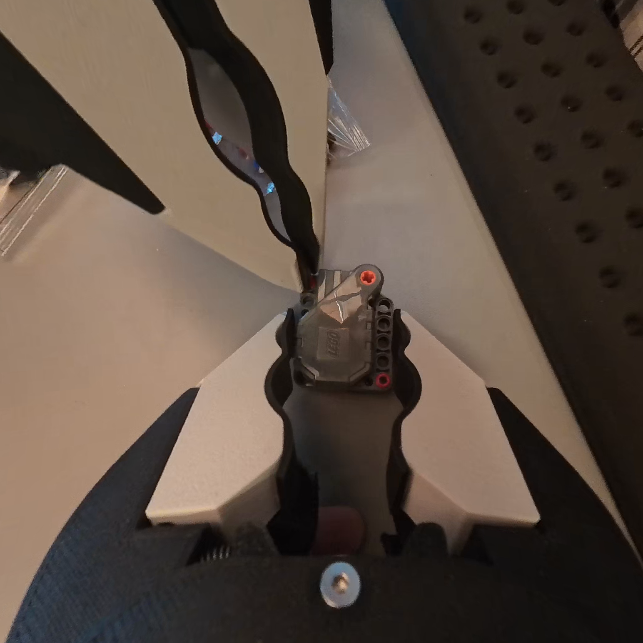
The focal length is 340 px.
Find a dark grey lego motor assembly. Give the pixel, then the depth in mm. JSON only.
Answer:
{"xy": [339, 337], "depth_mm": 129}

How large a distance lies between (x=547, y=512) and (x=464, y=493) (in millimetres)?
15

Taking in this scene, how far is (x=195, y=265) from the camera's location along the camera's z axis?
0.168 m

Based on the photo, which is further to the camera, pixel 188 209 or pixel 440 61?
pixel 440 61

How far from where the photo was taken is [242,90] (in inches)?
3.93

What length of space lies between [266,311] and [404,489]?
0.109 meters

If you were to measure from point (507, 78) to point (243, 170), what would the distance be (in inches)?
5.42

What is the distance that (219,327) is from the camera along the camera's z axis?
0.517 ft

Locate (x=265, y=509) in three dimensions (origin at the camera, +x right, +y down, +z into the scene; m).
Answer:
(-0.012, 0.040, 0.068)

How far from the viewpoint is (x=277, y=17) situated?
87 millimetres

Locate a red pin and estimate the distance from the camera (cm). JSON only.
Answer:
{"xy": [382, 381], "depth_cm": 13.1}

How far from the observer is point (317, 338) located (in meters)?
0.129

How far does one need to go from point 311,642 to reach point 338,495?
9.6 cm

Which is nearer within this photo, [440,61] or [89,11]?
[89,11]

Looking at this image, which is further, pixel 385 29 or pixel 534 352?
pixel 385 29

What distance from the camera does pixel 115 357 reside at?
6.13 inches

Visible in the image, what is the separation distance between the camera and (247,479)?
6.6cm

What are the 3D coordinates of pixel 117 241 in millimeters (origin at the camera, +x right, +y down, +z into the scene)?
(-99, -37, 175)

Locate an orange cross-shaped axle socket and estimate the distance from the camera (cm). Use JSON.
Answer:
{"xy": [367, 277], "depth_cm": 13.8}

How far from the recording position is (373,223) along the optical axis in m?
0.170
